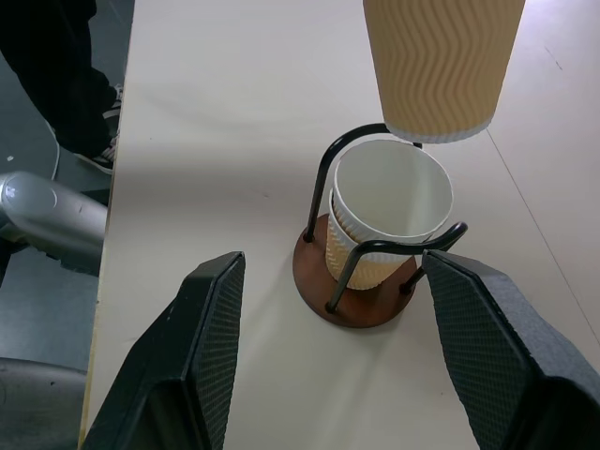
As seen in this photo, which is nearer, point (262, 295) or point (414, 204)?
point (414, 204)

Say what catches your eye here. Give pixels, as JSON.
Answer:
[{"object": "wire cup holder", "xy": [360, 301]}]

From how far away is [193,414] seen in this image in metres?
0.06

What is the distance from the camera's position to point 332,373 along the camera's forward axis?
0.901 feet

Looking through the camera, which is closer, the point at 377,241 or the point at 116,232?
the point at 377,241

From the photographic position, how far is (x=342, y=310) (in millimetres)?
286

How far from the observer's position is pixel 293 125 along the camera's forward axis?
1.277ft

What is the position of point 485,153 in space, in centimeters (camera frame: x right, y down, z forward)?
(20.3, -7.7, 39.2)

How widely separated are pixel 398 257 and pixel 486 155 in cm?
23.8

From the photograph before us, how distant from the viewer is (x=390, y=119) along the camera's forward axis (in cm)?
19.1

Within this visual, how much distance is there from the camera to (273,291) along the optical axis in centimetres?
30.3

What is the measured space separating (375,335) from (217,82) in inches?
12.25

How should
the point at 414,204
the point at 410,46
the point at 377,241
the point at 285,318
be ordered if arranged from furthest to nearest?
1. the point at 285,318
2. the point at 414,204
3. the point at 377,241
4. the point at 410,46

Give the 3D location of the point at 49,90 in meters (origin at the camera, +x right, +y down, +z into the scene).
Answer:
(-0.671, -0.367, 0.995)

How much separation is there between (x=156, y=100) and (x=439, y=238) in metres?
0.33

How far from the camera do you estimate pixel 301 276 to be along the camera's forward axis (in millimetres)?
299

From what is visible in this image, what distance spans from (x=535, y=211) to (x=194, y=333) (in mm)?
394

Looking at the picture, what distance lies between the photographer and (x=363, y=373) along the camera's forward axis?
27.7cm
